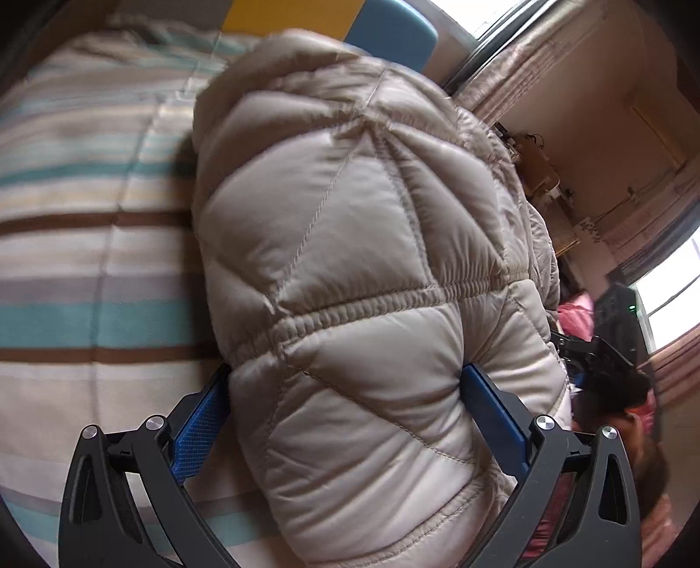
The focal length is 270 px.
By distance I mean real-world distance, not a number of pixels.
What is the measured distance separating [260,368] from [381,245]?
0.058 metres

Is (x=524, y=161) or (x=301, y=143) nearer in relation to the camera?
(x=301, y=143)

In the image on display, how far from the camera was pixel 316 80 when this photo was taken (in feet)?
0.356

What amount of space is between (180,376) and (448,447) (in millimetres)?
120

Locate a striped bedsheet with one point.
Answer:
[88,245]

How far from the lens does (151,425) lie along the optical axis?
60mm

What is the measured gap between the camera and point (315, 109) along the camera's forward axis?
0.334ft

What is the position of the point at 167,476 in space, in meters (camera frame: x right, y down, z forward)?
(-0.045, 0.045, 0.044)

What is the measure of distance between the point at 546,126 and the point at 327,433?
2553mm

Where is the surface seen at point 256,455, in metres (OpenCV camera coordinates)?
(-0.035, 0.061, 0.085)

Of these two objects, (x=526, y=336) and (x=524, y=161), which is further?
(x=524, y=161)

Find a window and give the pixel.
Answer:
[674,297]

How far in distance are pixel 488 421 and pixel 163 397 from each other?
0.135 meters

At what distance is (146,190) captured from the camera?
13.0 cm

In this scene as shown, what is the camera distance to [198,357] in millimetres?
112

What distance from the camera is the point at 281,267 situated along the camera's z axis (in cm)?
8.6

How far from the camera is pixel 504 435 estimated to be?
0.235 ft

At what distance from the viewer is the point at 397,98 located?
0.374ft

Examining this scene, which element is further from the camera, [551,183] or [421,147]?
[551,183]

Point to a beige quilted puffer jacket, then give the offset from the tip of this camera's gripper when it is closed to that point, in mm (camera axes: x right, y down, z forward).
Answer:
[359, 262], offset (4, -45, -40)
